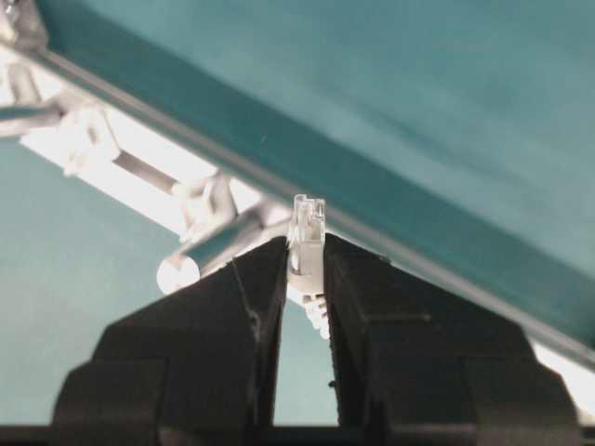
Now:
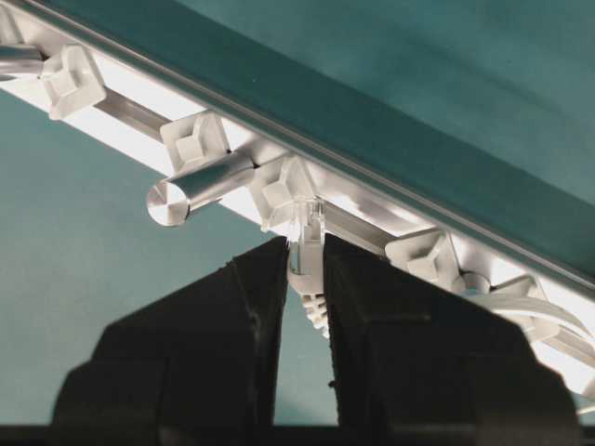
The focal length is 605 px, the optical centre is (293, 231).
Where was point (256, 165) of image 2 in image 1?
[264, 226]
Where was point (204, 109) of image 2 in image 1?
[214, 170]
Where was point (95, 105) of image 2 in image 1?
[109, 160]
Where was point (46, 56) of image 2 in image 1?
[63, 112]
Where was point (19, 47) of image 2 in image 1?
[38, 107]
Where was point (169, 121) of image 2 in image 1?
[180, 182]
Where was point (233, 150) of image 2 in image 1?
[241, 212]
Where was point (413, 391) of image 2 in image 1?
on the gripper
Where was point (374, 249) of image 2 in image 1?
hidden
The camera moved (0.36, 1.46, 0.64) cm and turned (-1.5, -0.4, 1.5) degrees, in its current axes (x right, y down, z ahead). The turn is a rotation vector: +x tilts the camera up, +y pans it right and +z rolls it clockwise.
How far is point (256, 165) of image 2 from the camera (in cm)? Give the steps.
Same point in image 1: (264, 226)
Lens distortion: small
Corrected for the turn = (264, 226) rotated by (1.5, 0.4, -1.5) degrees = (268, 211)
Disparity in y = 211 - 165 = 46 px
Pixels from centre = 211 - 231 = -20 px
Depth = (focal length * move down - pixels from centre * move ahead) / disparity = (605 * 1.46 - (-20) * 0.64) / 46 = (883.3 - (-12.8)) / 46 = 896.1 / 46 = 19.5 cm
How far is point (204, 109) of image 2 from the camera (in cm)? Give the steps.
Same point in image 1: (214, 170)
Lens distortion: small
Corrected for the turn = (214, 170) rotated by (1.5, 0.4, -1.5) degrees = (216, 156)
Disparity in y = 156 - 109 = 47 px
Pixels from centre = 156 - 231 = -75 px
Depth = (focal length * move down - pixels from centre * move ahead) / disparity = (605 * 1.46 - (-75) * 0.64) / 47 = (883.3 - (-48)) / 47 = 931.3 / 47 = 19.8 cm
